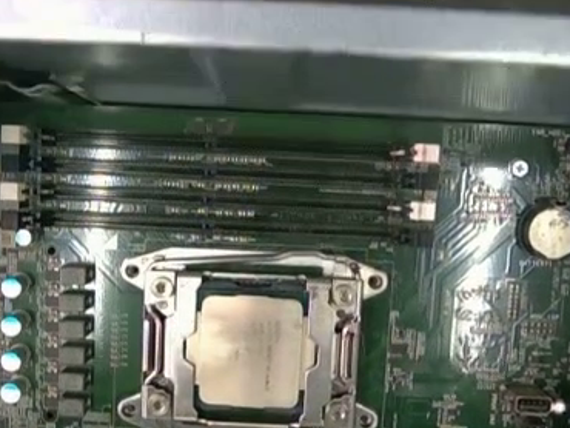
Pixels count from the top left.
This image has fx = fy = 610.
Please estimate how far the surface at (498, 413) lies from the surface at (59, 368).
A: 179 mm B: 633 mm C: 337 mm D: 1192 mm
A
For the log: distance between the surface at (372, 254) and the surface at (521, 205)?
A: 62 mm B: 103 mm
A
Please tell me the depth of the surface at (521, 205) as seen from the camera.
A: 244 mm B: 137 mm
A
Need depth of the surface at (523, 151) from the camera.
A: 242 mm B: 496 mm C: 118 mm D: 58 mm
A
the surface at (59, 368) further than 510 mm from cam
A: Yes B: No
B
